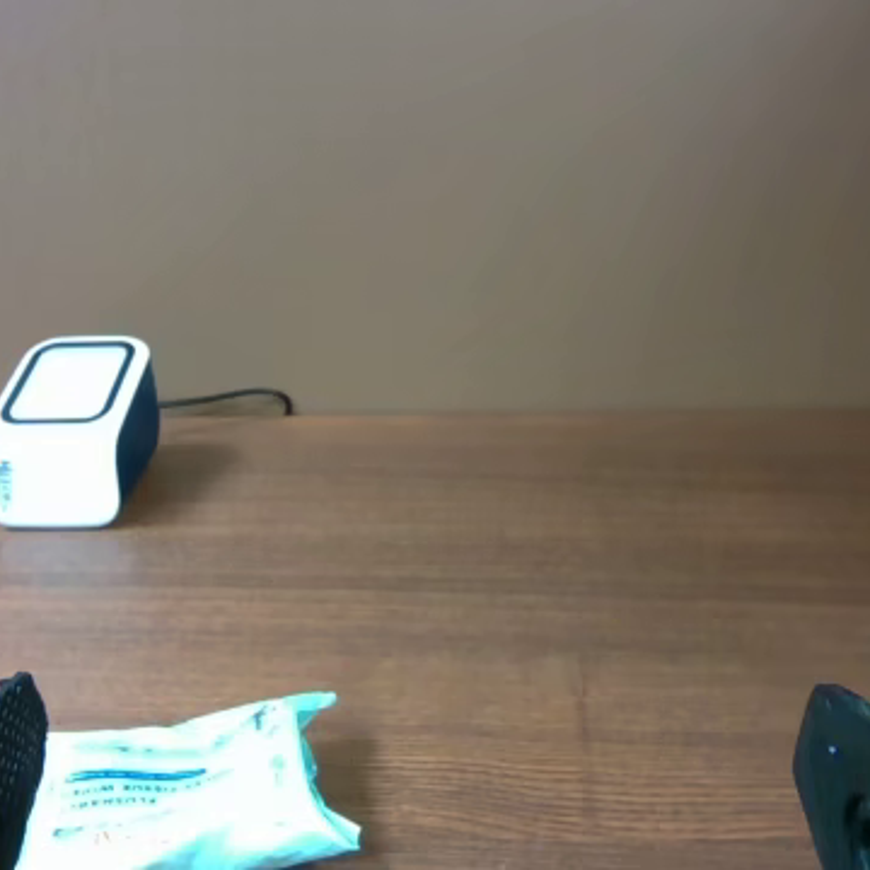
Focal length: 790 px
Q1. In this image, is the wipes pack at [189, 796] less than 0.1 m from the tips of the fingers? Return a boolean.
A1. false

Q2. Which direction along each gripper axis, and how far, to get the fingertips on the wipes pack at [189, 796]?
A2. 0.081 m to the left, 0.157 m down and 0.122 m forward

